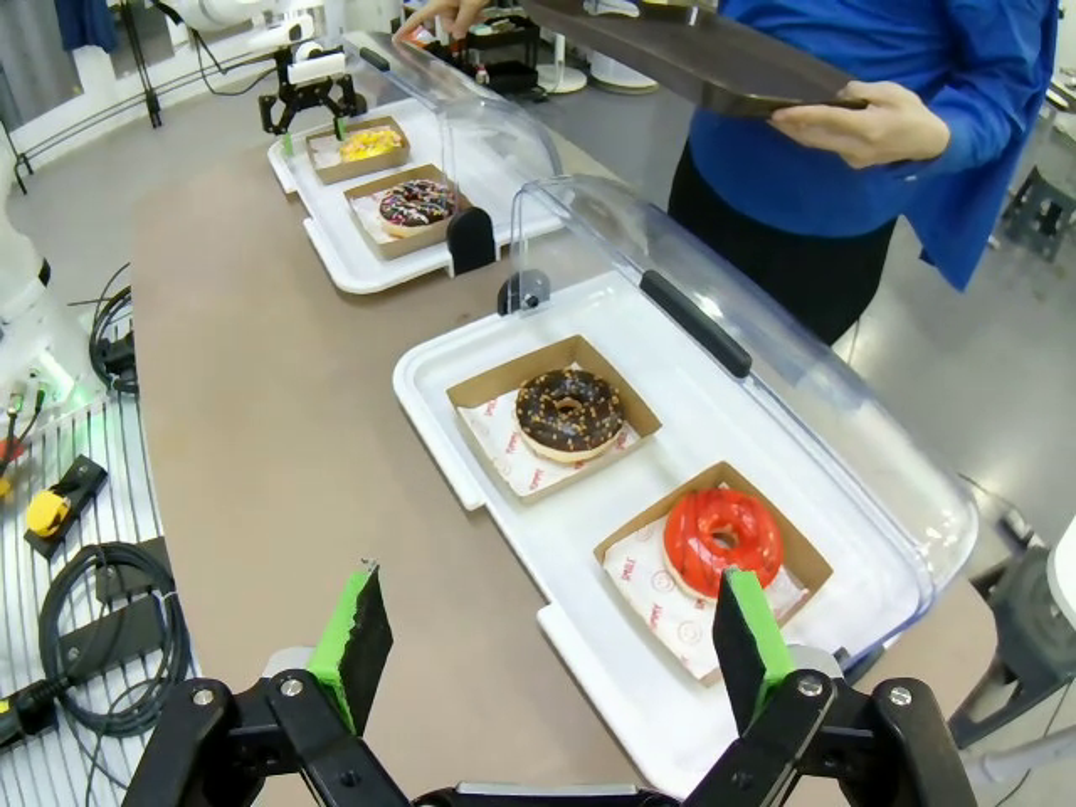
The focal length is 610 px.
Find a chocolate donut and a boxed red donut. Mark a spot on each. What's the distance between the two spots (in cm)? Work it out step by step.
Chocolate donut: at (569, 411), depth ≈ 51.2 cm
Boxed red donut: at (675, 612), depth ≈ 43.3 cm
Difference across the image ≈ 17.0 cm
Depth difference = 51.2 - 43.3 = 7.9 cm
Distance = √(difference across the image² + depth difference²) = √(17.0² + 7.9²) = 18.7 cm
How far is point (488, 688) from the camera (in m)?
0.404
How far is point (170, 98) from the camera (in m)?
3.090
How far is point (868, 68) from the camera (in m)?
0.467
